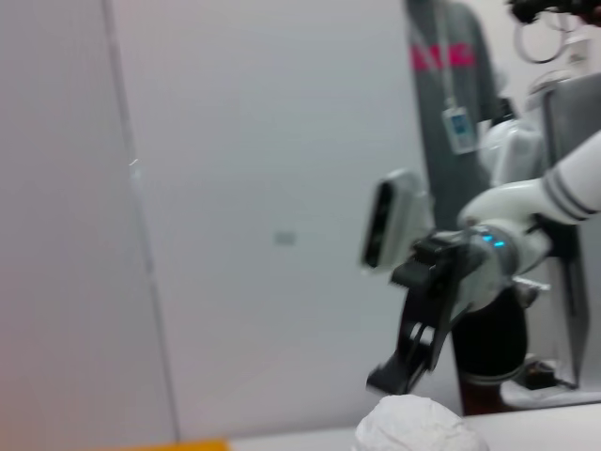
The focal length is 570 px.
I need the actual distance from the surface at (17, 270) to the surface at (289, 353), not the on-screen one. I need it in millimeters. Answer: 371 millimeters
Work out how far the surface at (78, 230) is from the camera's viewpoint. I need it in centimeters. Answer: 70.9 centimeters
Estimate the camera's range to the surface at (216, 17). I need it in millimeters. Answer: 782 millimeters
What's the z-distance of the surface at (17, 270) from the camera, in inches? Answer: 28.2 inches
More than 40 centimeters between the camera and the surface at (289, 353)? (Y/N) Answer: Y
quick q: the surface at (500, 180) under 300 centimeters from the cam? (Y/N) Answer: Y
